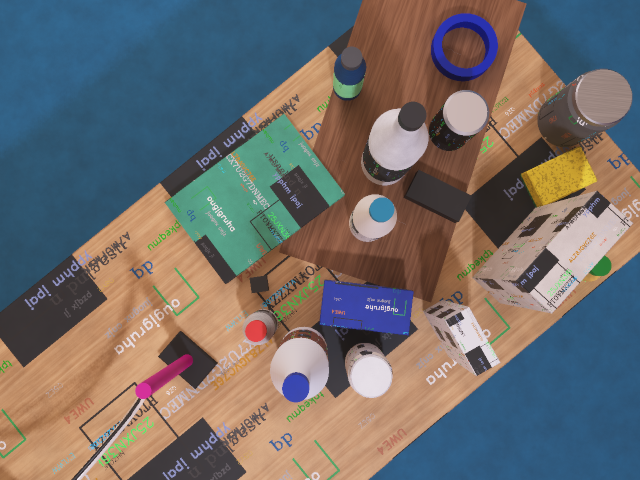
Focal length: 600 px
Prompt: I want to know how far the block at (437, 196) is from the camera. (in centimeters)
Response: Roughly 93.7 cm.

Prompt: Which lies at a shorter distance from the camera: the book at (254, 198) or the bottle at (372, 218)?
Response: The bottle, it seems.

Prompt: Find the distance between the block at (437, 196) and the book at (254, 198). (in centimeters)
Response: That's roughly 28.9 cm.

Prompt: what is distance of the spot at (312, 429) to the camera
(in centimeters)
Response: Around 95.1 cm.

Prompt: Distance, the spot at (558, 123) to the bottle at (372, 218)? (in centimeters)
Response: Roughly 35.9 cm.

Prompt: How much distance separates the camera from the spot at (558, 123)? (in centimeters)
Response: About 89.6 cm from the camera.

